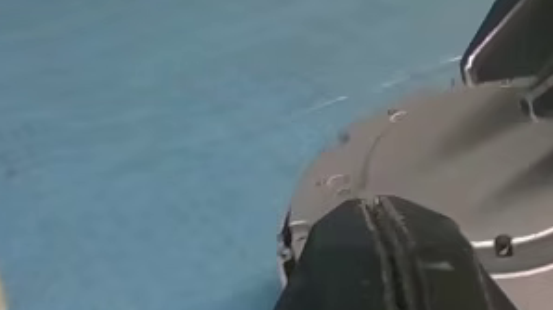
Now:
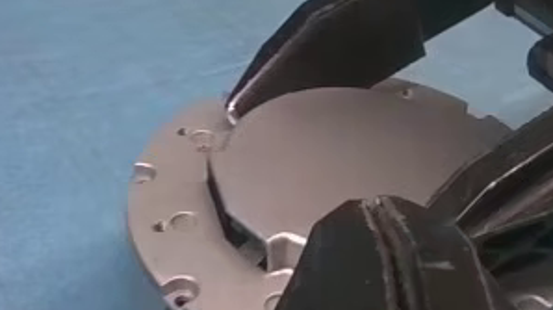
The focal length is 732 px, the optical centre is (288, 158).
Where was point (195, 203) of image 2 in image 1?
hidden
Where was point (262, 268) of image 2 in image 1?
hidden
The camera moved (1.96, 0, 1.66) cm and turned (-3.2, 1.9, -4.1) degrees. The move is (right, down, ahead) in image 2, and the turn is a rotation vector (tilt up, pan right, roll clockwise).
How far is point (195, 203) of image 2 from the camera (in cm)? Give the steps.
Match in image 1: hidden, so can't triangulate
Depth ≈ 15.0 cm
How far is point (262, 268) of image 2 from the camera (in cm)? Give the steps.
Match in image 1: hidden, so can't triangulate
Depth ≈ 13.9 cm
